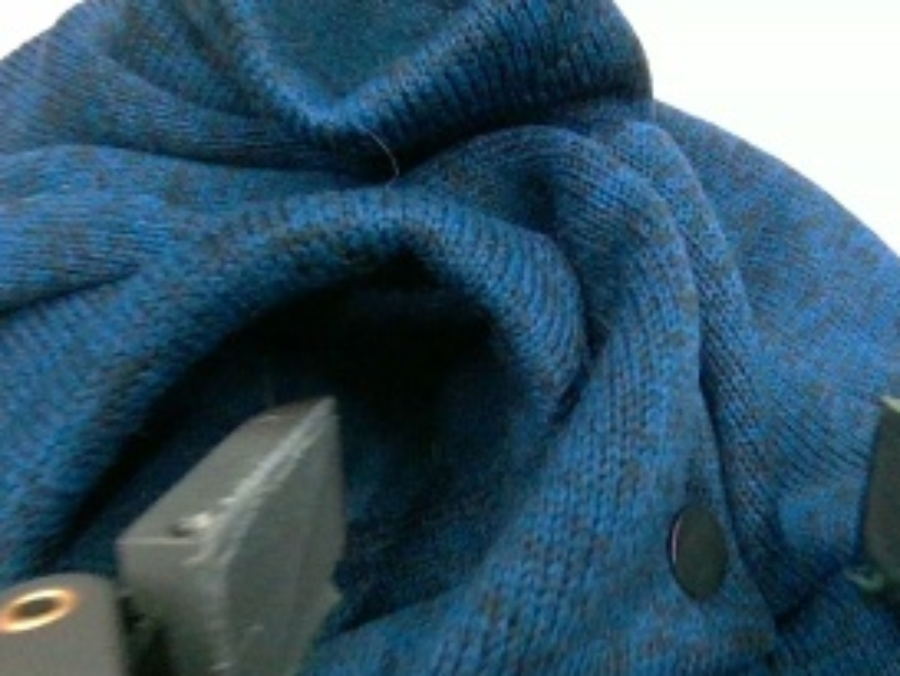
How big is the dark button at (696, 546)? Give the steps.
Actual size ≈ 1.2 cm
Opposite edges: (686, 505), (708, 595)
Size in the image = √((708 − 686)² + (595 − 505)²) = 93 px
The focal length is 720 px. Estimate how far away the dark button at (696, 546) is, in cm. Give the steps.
Distance from the camera = focal length × actual size / size in the image = 720 × 1.2 / 93 = 9.3 cm
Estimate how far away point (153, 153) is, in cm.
11.9
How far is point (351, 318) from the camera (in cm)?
11.0
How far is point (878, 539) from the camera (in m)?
0.095
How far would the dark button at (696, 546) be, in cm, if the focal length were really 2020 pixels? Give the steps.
Distance from the camera = focal length × actual size / size in the image = 2020 × 1.2 / 93 = 26.1 cm
